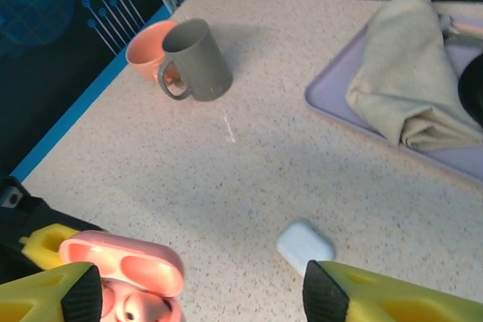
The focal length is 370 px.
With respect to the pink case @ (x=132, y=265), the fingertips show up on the right side of the frame.
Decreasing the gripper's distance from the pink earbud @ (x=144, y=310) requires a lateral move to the left.
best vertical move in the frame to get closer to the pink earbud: down
